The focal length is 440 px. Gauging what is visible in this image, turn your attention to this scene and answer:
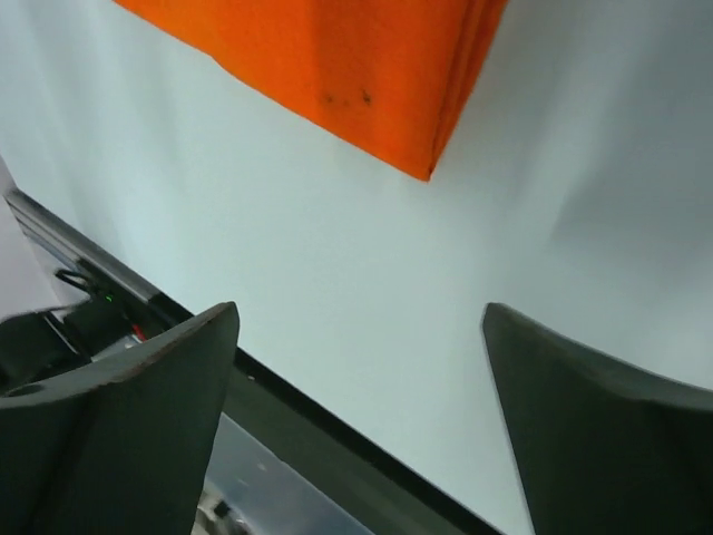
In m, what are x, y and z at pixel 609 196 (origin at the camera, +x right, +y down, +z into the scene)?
(0.095, -0.026, 0.162)

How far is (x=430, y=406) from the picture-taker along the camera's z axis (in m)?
0.285

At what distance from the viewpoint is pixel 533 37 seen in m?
0.149

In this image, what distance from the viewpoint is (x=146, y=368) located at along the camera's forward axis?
8.9cm

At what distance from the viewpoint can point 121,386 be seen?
81 millimetres

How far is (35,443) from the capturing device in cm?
6.1

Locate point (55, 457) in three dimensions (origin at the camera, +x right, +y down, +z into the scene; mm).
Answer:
(-46, 29, 65)

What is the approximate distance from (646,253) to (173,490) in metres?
0.178

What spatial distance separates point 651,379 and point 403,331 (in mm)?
187

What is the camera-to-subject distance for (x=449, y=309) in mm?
237

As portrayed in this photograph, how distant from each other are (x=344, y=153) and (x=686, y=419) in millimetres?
195

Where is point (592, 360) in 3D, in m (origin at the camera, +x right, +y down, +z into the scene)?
(0.051, 0.020, 0.093)

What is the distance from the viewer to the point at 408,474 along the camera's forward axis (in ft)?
1.105

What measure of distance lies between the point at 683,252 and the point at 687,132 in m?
0.045

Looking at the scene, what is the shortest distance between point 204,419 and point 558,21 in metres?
0.166

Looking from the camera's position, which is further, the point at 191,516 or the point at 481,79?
the point at 481,79

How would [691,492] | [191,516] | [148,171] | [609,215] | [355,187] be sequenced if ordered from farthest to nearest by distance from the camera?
[148,171], [355,187], [609,215], [191,516], [691,492]

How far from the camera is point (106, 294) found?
507 millimetres

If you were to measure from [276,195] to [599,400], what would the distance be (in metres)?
0.230

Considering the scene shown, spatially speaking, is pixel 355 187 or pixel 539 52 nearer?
pixel 539 52

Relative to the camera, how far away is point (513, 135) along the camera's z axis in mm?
172

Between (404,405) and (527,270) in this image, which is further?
(404,405)

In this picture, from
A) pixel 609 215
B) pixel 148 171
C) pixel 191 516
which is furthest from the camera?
pixel 148 171
